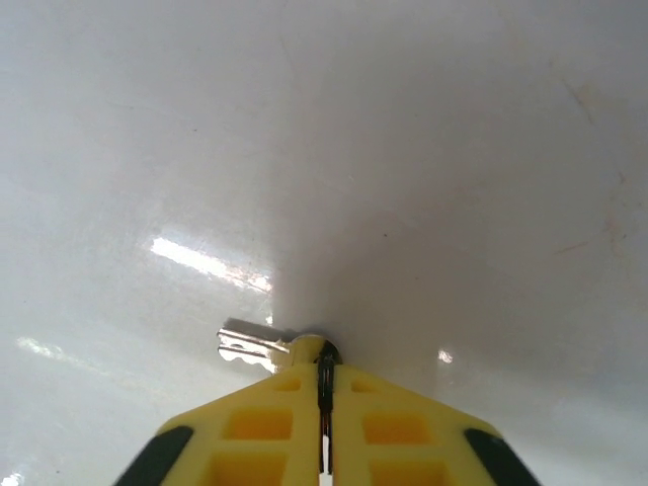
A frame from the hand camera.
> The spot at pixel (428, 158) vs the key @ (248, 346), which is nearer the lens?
the spot at pixel (428, 158)
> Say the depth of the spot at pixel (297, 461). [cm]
about 5.6 cm
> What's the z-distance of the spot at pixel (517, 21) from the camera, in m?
about 0.069 m
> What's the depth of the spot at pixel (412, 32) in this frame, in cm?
about 7.2 cm
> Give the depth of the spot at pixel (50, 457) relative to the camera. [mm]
about 122 mm
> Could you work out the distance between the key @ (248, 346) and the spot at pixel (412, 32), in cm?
about 7.8 cm
